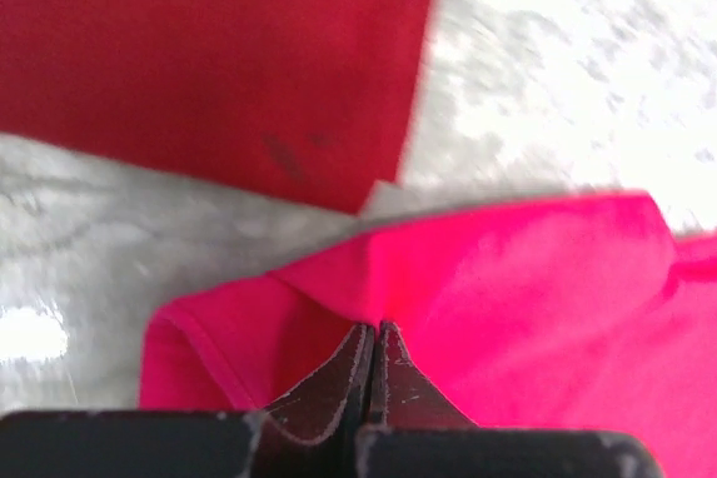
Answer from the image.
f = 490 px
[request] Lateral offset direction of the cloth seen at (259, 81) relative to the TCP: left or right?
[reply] left
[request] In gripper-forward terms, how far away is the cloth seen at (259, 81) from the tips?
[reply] 49 mm
